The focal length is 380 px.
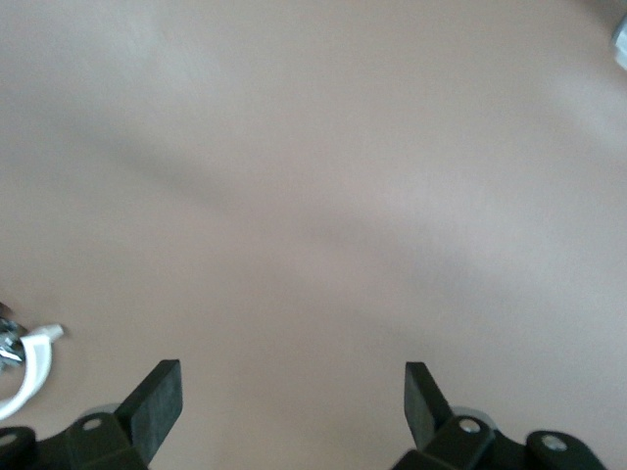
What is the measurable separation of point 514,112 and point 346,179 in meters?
0.183

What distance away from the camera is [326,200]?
1.274ft

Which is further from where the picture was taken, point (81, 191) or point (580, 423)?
point (580, 423)

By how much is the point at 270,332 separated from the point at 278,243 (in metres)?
0.102

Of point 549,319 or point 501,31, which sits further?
point 549,319

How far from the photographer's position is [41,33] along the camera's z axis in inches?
13.24

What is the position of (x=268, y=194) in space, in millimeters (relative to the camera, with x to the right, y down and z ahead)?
(-48, -45, 383)

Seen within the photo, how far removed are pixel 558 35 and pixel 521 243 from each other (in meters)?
0.208

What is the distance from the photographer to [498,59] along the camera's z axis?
1.200ft

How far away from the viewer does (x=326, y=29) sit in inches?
13.78

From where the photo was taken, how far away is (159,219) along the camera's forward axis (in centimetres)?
38.2

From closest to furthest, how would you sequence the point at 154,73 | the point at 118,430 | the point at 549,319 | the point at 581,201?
1. the point at 118,430
2. the point at 154,73
3. the point at 581,201
4. the point at 549,319

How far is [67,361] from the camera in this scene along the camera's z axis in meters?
0.413

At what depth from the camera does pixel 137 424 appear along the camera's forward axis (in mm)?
115

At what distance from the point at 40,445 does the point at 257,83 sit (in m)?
0.327

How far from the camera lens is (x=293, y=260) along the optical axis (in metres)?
0.402

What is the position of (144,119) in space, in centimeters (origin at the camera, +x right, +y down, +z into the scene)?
(-16.4, -11.3, 35.9)

